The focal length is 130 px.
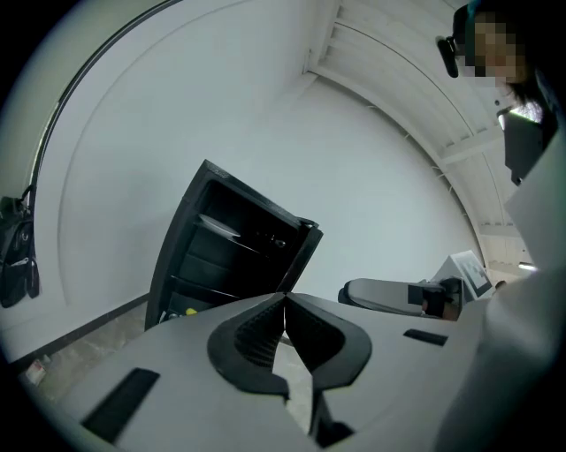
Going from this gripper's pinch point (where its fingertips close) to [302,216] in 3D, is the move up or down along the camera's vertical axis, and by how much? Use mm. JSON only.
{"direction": "up", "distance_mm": 140}

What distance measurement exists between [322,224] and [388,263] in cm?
83.6

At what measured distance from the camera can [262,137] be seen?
1.017 m

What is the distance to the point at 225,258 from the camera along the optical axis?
0.665 meters

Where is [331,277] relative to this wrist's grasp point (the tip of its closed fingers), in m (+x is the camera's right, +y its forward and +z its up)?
(0.418, 0.994, -0.393)

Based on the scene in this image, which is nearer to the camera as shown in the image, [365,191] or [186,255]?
[186,255]

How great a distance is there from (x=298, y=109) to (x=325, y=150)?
506 millimetres

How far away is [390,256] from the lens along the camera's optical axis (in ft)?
3.672

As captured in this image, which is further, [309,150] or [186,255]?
[309,150]

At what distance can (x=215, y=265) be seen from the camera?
649mm

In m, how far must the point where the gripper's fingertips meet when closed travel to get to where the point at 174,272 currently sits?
0.518

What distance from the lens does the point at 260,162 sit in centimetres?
103.1

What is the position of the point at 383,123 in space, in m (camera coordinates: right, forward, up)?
(1.148, 1.080, 1.197)

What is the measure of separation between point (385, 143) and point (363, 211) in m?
0.844

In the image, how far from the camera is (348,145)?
1072 mm

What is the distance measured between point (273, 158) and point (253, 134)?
28.8cm

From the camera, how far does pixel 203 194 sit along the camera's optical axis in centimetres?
32.7

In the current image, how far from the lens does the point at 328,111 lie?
1059 mm

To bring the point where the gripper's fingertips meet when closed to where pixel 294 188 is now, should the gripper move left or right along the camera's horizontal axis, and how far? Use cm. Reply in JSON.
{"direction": "right", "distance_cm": 8.2}

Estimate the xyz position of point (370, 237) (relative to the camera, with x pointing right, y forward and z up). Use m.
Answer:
(0.800, 1.101, -0.098)

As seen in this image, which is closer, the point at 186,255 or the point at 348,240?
the point at 186,255

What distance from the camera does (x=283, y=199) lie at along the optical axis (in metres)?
1.063

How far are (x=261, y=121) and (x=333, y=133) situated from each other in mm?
678

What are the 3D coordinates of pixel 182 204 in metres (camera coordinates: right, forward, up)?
(-0.250, 0.286, 0.058)

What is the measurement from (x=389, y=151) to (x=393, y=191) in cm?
44.8
